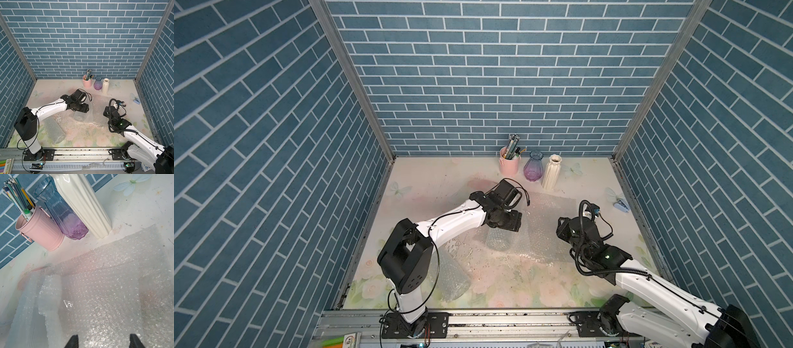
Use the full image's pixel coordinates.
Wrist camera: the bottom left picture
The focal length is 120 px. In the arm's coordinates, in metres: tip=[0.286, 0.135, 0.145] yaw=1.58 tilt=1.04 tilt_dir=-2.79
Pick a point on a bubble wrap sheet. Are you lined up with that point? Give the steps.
Bubble wrap sheet: pixel (113, 289)
Going straight down, the gripper lands at: (141, 339)
Error right in the image ≈ -0.045 m
Error up in the image ≈ 0.086 m
Image right, in the arm's axes = (cos(yaw), sin(yaw)) = (cos(1.58), sin(1.58)) = (-0.009, 1.000)
Image up, in the arm's axes = (-sin(yaw), cos(yaw)) = (-1.000, -0.009)
Move = error right × image right + error up × image up = -0.045 × (-0.009, 1.000) + 0.086 × (-1.000, -0.009) = (-0.086, -0.046) m
Goal = tip + move = (0.286, 0.135) + (-0.086, -0.046) = (0.200, 0.089) m
Distance to move = √((-0.086)² + (-0.046)²) = 0.098 m
Lined up (within 0.02 m)? 0.098 ≥ 0.02, so no
